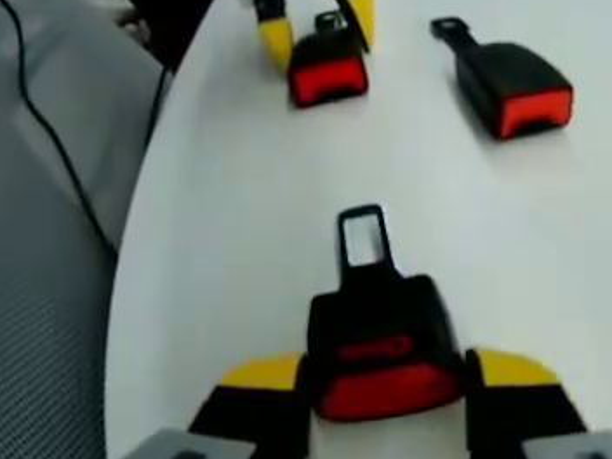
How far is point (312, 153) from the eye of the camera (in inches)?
8.11

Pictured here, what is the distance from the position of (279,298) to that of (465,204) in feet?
0.31

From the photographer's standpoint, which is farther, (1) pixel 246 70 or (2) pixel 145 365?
(1) pixel 246 70

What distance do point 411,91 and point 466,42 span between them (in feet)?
0.22

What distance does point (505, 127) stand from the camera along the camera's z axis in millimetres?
158

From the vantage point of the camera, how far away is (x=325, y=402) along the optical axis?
0.11 metres

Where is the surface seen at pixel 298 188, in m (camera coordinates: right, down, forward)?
(-0.004, -0.021, 0.193)

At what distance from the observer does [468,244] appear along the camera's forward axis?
14.6 cm

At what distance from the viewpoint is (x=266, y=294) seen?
0.16 metres

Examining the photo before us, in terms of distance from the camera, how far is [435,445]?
0.349 feet

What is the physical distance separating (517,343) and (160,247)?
0.602ft

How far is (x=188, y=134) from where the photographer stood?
25.8 cm

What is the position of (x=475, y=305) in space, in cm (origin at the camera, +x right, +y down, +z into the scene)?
(6.5, 3.1, 13.0)

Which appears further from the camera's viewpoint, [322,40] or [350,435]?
[322,40]

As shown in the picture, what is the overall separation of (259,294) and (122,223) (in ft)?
0.49

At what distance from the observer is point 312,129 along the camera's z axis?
0.22 meters

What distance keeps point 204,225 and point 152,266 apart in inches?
1.53

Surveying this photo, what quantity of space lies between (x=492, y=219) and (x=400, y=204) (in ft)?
0.14

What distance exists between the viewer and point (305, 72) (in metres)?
0.21

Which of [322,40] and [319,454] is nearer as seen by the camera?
[319,454]

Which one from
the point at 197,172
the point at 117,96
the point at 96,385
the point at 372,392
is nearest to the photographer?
the point at 372,392

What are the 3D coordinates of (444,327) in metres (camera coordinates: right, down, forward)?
(0.044, 0.033, 0.111)

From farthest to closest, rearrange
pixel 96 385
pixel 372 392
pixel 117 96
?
pixel 117 96, pixel 96 385, pixel 372 392
